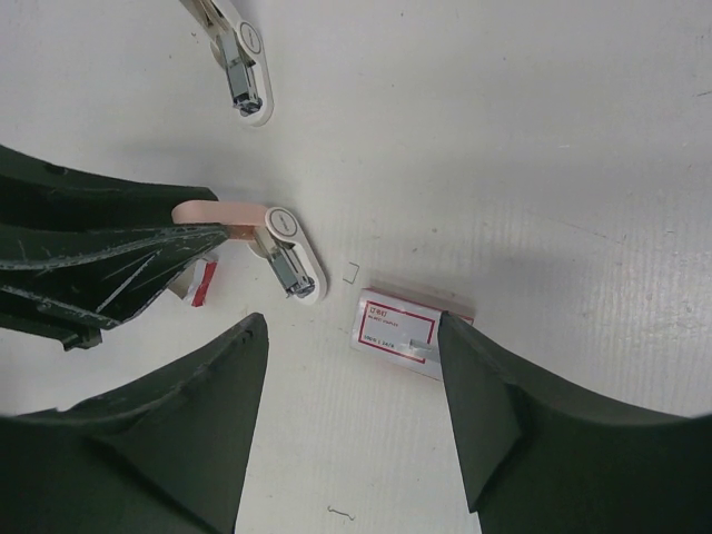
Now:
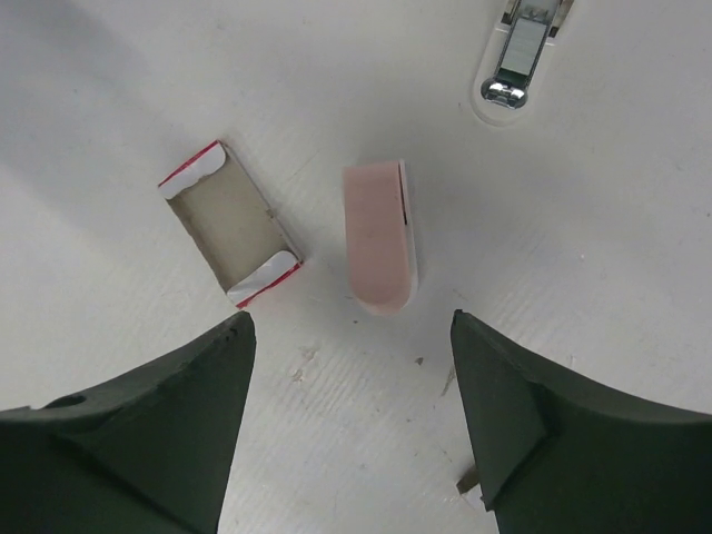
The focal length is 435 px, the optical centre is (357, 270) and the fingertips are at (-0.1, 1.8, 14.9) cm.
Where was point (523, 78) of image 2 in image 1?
[247, 94]
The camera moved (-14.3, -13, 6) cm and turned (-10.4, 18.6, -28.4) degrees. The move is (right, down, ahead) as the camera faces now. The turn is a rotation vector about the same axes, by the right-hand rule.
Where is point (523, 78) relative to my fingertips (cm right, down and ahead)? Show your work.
Same point in image 1: (247, 94)
Lens distortion: small
Corrected for the turn = (247, 94) rotated by (10.4, -18.6, 28.4) degrees = (211, -111)
Disparity in x = 211 - 523 = -312 px
Pixels from centre = 211 - 357 = -146 px
Depth = (focal length * move right - pixels from centre * move ahead) / disparity = (435 * (-14.3) - (-146) * 6) / (-312) = (-6220.5 - (-876)) / (-312) = -5344.5 / (-312) = 17.1 cm
Right of the camera = (x - centre x) * depth / focal length = (523 - 357) * 17.1 / 435 = 6.5 cm
Down from the camera = (y - centre y) * depth / focal length = (78 - 270) * 17.1 / 435 = -7.5 cm
Offset = (right, down, depth) - fingertips = (6.5, -7.5, 17.1) - (-0.1, 1.8, 14.9) = (6.6, -9.3, 2.2) cm
Between the fingers? no
